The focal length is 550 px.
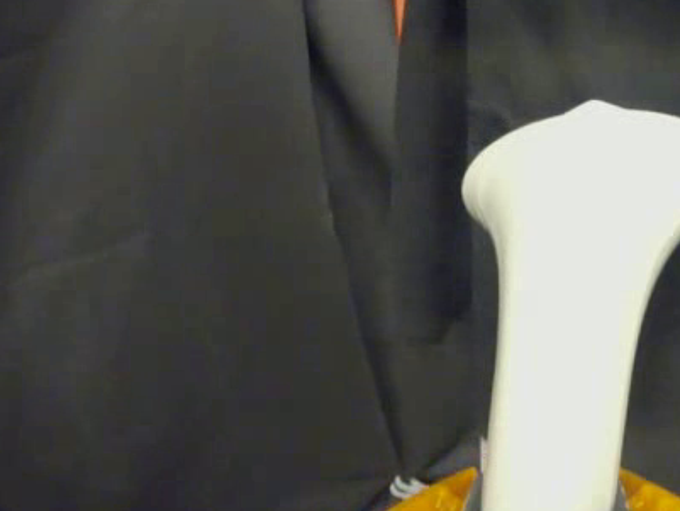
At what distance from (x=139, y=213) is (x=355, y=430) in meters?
0.714

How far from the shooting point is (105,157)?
2.538 ft

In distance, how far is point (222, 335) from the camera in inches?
38.35

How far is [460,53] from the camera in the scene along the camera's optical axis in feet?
0.881

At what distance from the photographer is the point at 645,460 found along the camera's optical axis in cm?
23.2

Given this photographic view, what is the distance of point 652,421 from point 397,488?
1221 millimetres

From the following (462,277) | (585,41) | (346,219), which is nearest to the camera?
(585,41)

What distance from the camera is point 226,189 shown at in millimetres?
888

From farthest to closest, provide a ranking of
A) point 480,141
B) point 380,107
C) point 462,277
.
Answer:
1. point 380,107
2. point 462,277
3. point 480,141

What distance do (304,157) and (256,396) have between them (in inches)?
20.57

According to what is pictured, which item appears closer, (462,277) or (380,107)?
(462,277)

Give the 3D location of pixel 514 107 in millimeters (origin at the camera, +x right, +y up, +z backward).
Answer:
(76, 79, -234)

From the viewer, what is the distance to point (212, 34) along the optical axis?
2.548ft

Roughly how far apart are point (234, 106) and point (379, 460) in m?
0.954

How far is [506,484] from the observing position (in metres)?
0.110

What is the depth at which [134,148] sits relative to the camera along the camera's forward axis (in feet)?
2.597

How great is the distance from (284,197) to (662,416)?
2.578 feet

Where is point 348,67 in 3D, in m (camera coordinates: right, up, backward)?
(-0.006, 0.329, -0.809)

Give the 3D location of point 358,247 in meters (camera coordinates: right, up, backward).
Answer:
(0.034, 0.018, -1.009)

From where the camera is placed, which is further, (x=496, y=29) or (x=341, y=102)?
(x=341, y=102)

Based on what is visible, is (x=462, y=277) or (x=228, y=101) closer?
(x=462, y=277)

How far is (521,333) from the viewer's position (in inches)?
5.00

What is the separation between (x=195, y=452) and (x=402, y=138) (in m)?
0.941
